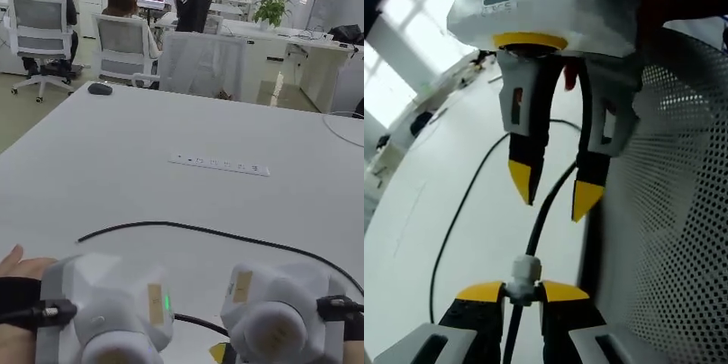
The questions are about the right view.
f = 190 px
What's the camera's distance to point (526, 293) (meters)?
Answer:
Around 0.099 m
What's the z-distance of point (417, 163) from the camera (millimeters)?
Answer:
Around 760 mm
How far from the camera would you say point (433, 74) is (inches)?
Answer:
Around 82.5 in
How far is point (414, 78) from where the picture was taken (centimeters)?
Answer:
Around 210.1 cm
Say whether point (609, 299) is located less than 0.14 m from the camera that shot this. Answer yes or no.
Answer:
No
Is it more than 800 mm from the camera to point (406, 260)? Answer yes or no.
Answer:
No
